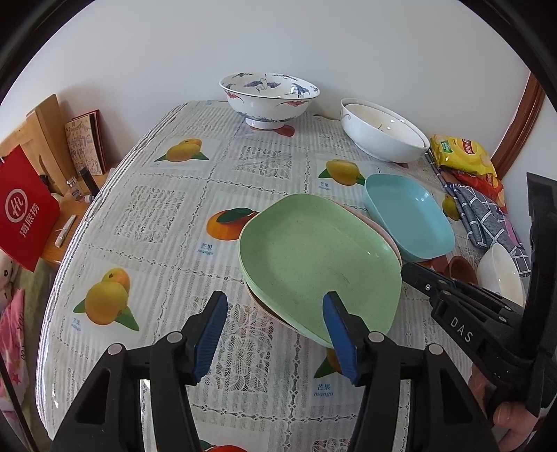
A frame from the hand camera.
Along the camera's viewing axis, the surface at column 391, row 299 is 16.7 centimeters out.
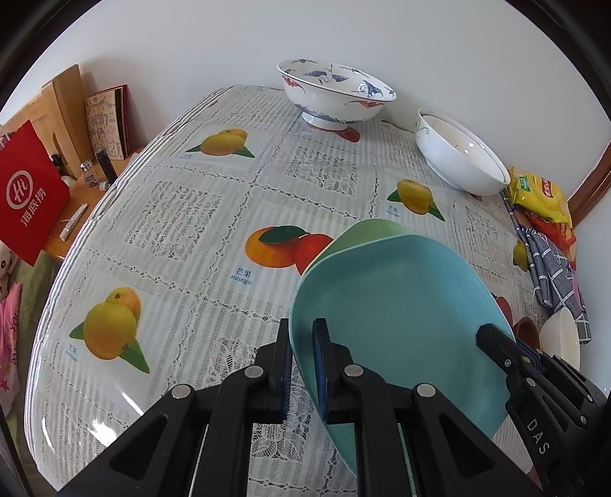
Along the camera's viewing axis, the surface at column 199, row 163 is 23.8 centimeters out.
